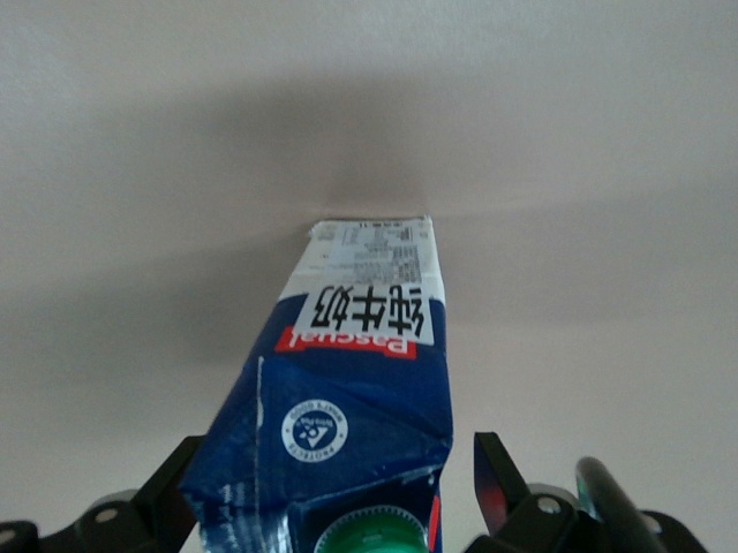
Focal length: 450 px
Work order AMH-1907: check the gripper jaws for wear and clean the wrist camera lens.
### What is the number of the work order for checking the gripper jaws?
The work order number is AMH-1907.

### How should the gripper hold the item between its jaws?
Grip it gently by its sides, since squeezing too hard could crush it or make it leak.

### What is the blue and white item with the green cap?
A Pascual milk carton

### Based on this photo, what's the distance between point (204,31) and the carton at (352,406)? A rough figure will do. Say it as you would aloud.
Twenty-two centimetres

### From where this photo was taken, how far away is the carton at (352,406)? A rough figure will do. Say it as you would aloud.
Thirteen centimetres

### need distance point (313,300) to point (536,365)
A rough figure will do. Say it as you would aloud.
Twenty-two centimetres

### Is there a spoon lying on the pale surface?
No, there is no spoon in view.

